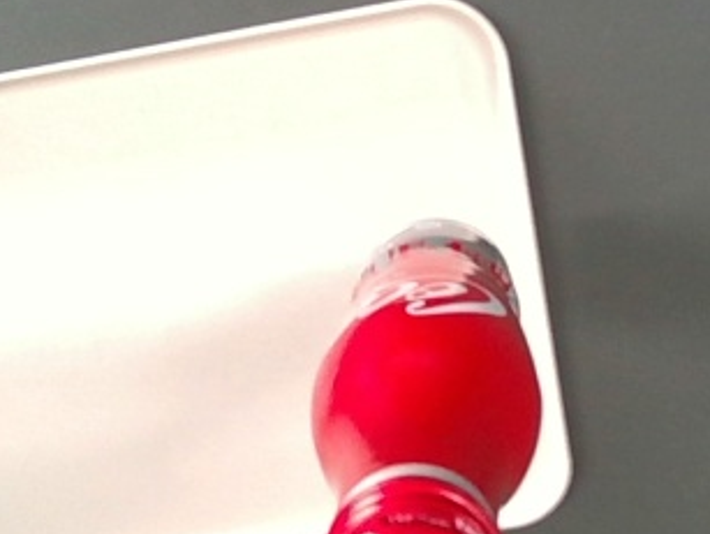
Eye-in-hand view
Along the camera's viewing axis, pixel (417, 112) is 413 mm out.
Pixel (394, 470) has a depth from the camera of 140 mm.
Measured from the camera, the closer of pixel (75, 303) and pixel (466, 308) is pixel (466, 308).
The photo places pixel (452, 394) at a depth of 164 mm.
